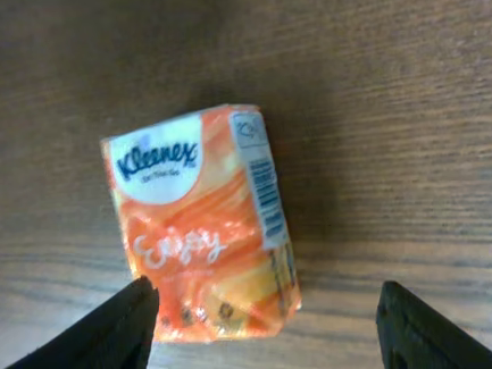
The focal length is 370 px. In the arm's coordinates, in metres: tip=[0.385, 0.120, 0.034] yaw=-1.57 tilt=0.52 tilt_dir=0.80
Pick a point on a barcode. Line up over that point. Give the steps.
Barcode: pixel (266, 192)
Spot straight below the gripper: (297, 265)
Offset right in the image ≈ -0.010 m
Offset up in the image ≈ 0.023 m
Image right, in the arm's axes = (cos(yaw), sin(yaw)) = (cos(-1.57), sin(-1.57)) = (0.001, -1.000)
Image up, in the arm's axes = (-sin(yaw), cos(yaw)) = (1.000, 0.001)
Move = offset right × image right + offset up × image up = -0.010 × (0.001, -1.000) + 0.023 × (1.000, 0.001) = (0.023, 0.010) m
Target = tip + move = (0.385, 0.120) + (0.023, 0.010) = (0.408, 0.130) m
Distance to move = √(0.023² + 0.010²) = 0.025 m
Lined up before the move (within 0.02 m)? 0.025 ≥ 0.02, so no
